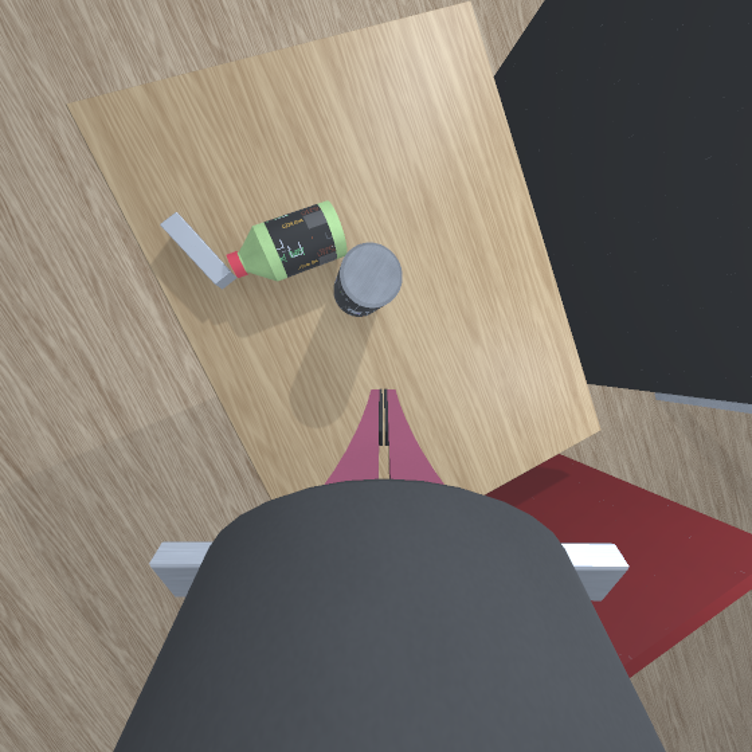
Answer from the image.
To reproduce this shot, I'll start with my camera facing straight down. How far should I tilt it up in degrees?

approximately 13°

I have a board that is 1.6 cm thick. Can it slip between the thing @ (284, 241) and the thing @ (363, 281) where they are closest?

no

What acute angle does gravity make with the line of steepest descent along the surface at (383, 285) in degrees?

approximately 90°

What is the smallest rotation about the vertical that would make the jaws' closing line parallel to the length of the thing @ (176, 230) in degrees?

approximately 50°

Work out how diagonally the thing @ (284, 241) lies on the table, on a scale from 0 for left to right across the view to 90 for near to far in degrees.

approximately 23°

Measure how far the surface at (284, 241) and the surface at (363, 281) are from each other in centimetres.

approximately 11.0 cm

